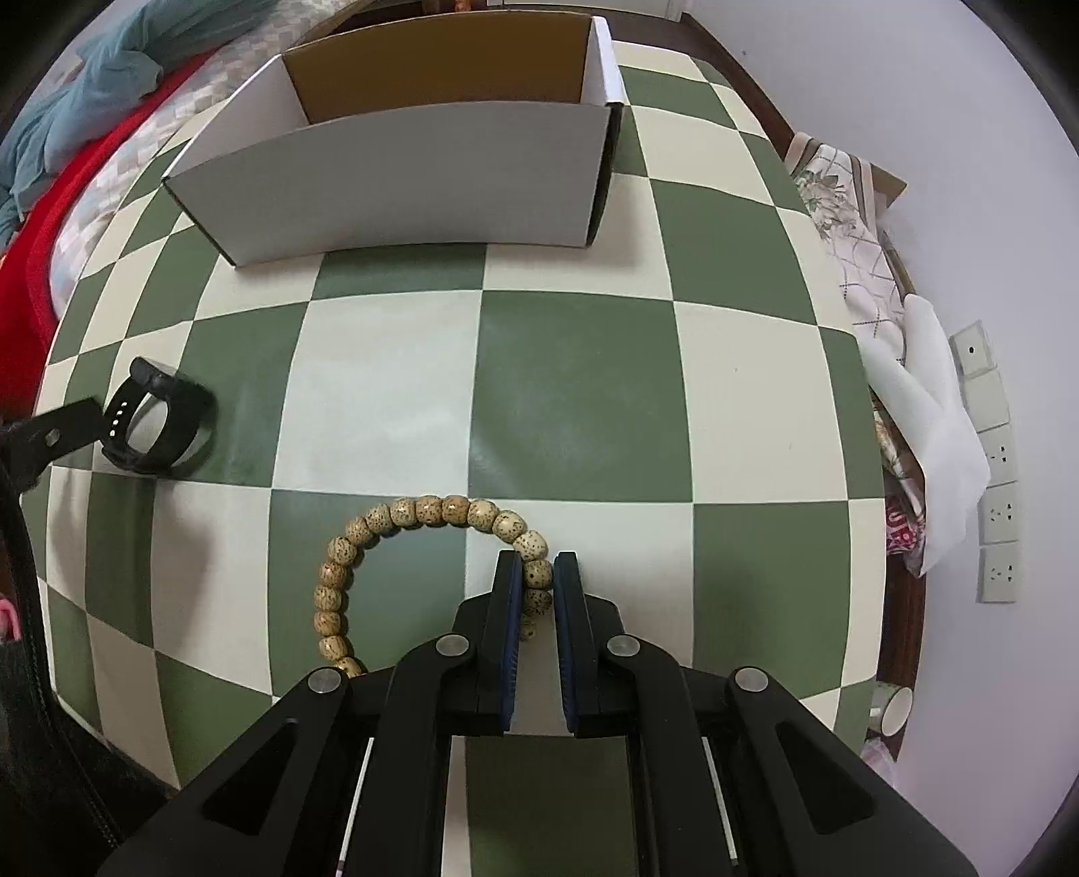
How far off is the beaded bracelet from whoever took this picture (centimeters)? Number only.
12.6
